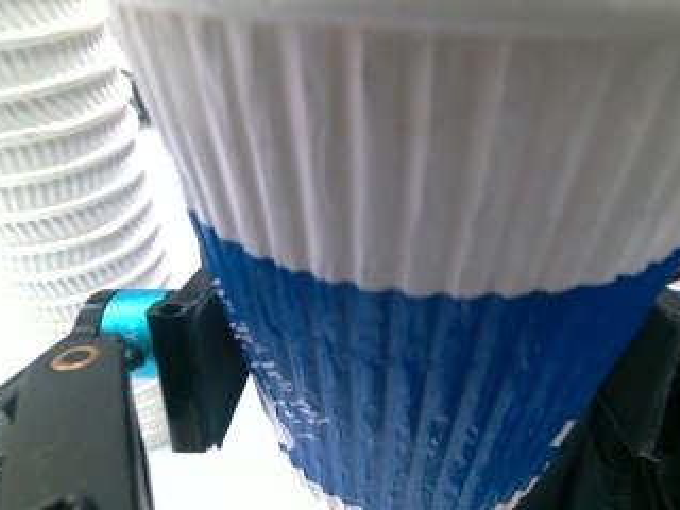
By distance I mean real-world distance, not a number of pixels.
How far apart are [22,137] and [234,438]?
21.0cm

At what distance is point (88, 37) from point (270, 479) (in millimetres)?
241

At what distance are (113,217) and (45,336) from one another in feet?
0.23

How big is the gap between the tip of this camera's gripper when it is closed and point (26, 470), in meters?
0.08

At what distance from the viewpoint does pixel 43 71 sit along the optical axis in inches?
6.00

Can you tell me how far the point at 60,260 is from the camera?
0.19 metres

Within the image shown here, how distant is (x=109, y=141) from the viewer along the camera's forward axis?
0.18 m

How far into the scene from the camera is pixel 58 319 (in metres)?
0.21

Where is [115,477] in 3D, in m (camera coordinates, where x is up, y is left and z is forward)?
(-0.023, 0.023, 0.049)

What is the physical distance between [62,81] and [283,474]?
232 mm

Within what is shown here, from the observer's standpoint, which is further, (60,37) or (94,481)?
(60,37)

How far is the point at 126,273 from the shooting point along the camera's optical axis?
209 mm

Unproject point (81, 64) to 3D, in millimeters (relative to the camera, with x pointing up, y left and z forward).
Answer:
(65, 87, 161)

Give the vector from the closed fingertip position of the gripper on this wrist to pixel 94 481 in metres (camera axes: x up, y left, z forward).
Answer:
(-0.016, 0.042, -0.064)

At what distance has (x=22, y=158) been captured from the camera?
0.16 meters

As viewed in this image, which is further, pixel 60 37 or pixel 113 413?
pixel 60 37

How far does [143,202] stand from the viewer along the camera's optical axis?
8.10 inches

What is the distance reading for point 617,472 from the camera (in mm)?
300

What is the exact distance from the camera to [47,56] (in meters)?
0.15

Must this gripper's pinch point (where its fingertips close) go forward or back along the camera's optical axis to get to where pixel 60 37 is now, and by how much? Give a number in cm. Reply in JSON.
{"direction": "forward", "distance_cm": 3.9}

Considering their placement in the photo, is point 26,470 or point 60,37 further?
point 60,37

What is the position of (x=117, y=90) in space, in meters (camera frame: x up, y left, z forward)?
(0.062, 0.084, 0.179)

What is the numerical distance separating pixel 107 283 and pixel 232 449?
14.2 cm
